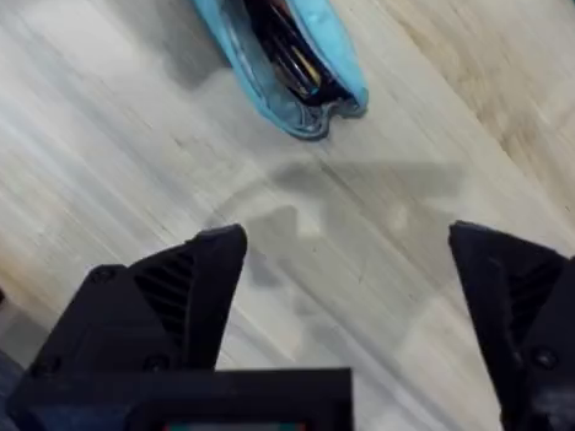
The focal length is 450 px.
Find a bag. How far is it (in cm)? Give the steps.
Location: (278, 30)
Endpoints: (236, 74), (334, 16)
Size in pixels = sqrt((334 - 236)^2 + (74 - 16)^2) = 114 px
Actual size: about 8.0 cm
Distance = focal length * actual size / size in pixels = 450 * 8.0 / 114 = 31.6 cm
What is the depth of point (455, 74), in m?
0.407
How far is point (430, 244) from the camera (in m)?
0.424
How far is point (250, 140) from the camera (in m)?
0.394
